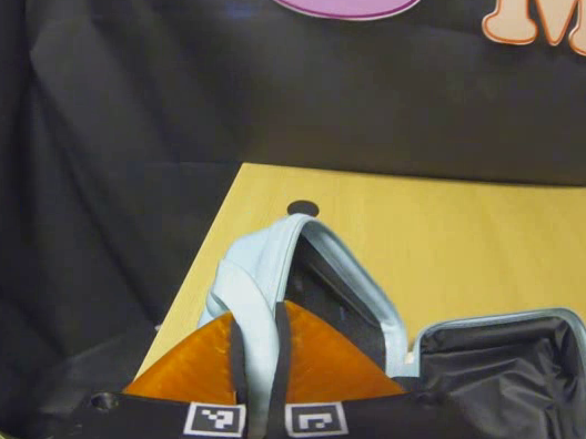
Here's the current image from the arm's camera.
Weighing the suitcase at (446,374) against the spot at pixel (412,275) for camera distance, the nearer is the suitcase at (446,374).
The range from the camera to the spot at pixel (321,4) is 0.431 meters.
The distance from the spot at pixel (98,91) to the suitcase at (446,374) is 0.736 meters.
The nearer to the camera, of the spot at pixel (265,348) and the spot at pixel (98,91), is the spot at pixel (265,348).
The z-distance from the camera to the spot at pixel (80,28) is 0.449 meters.
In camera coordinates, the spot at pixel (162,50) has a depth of 0.507 meters.
